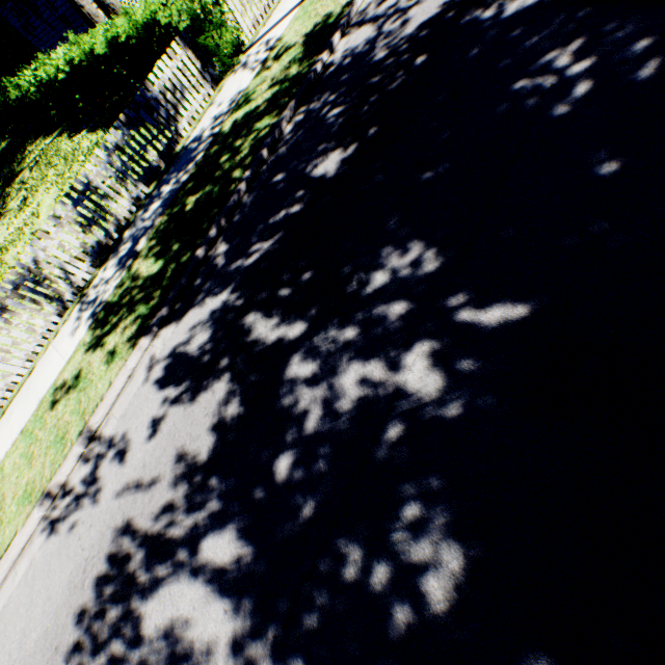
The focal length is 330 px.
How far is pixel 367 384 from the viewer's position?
3.57 metres

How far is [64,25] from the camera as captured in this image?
1945 cm

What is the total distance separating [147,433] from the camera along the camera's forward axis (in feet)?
16.2

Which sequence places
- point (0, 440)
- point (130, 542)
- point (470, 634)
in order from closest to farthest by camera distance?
point (470, 634) → point (130, 542) → point (0, 440)

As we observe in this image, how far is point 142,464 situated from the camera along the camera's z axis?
4723mm

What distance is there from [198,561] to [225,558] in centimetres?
39

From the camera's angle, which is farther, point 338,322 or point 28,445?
point 28,445

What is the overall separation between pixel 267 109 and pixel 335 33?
2010mm

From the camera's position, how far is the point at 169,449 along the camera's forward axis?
459 centimetres

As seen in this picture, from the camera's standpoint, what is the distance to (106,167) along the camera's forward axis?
7402 mm

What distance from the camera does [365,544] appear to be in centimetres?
299

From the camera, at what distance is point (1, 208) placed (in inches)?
609

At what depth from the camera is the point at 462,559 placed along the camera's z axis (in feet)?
8.62

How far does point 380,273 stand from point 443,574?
118 inches

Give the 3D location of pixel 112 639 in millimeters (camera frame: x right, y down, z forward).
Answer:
(-2543, 3553, 3848)

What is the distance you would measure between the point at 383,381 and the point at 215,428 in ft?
7.71

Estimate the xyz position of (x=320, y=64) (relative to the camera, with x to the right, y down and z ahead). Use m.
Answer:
(-0.24, -5.29, 6.58)

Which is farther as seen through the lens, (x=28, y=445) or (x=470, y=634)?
(x=28, y=445)

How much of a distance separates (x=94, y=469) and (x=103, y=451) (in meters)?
0.28

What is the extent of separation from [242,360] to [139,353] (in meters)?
2.33

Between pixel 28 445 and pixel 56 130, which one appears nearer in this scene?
pixel 28 445

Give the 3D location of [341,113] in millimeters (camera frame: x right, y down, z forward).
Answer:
(152, -3772, 5734)

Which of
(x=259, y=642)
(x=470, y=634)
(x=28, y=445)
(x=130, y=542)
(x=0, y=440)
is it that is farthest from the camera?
(x=0, y=440)
